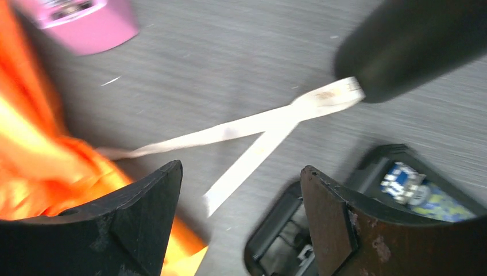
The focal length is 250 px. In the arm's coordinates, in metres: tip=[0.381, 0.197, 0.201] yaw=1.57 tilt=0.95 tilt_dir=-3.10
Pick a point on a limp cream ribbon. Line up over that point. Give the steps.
Limp cream ribbon: pixel (330, 99)
Spot straight below the gripper: (251, 160)
Offset right in the image ≈ 0.106 m
Offset up in the image ≈ 0.081 m
Image right, in the arm's axes = (cos(yaw), sin(yaw)) = (cos(1.57), sin(1.57)) = (0.001, 1.000)
Image up, in the arm's axes = (-sin(yaw), cos(yaw)) = (-1.000, 0.001)
Move = offset right * image right + offset up * image up = 0.106 * (0.001, 1.000) + 0.081 * (-1.000, 0.001) = (-0.081, 0.106) m
Target = tip + move = (0.381, 0.197) + (-0.081, 0.106) = (0.300, 0.303) m
Length of the move = sqrt((-0.081)^2 + 0.106^2) = 0.133 m
Lined up before the move (within 0.02 m)? 0.133 >= 0.02, so no
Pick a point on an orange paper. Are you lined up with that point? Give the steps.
Orange paper: pixel (56, 175)
Spot straight below the gripper: (251, 160)
Offset right in the image ≈ -0.213 m
Offset up in the image ≈ -0.016 m
Image right, in the arm's axes = (cos(yaw), sin(yaw)) = (cos(1.57), sin(1.57)) = (0.001, 1.000)
Image up, in the arm's axes = (-sin(yaw), cos(yaw)) = (-1.000, 0.001)
Move = offset right * image right + offset up * image up = -0.213 * (0.001, 1.000) + (-0.016) * (-1.000, 0.001) = (0.016, -0.213) m
Target = tip + move = (0.381, 0.197) + (0.016, -0.213) = (0.397, -0.016) m
Length of the move = sqrt(0.016^2 + (-0.213)^2) = 0.214 m
Lined up (within 0.02 m)? 0.214 >= 0.02, so no
